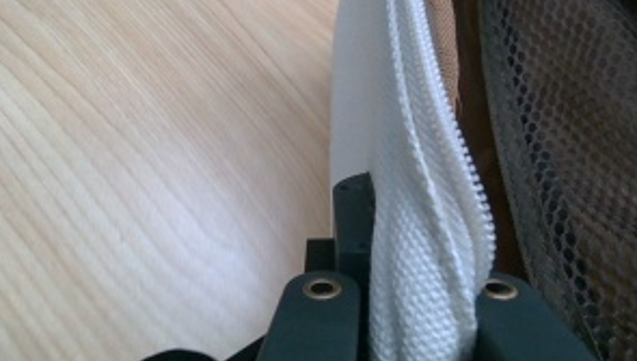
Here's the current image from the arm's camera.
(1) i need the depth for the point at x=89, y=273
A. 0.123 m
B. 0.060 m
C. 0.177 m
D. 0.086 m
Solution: C
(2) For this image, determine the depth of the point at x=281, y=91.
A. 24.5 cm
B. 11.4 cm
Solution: A
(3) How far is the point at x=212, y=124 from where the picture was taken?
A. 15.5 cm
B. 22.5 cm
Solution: B
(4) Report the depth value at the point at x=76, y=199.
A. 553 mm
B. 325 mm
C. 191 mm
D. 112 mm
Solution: C
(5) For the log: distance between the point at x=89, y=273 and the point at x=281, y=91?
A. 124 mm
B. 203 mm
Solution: A
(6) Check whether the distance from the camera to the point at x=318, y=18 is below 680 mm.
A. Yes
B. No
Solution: A
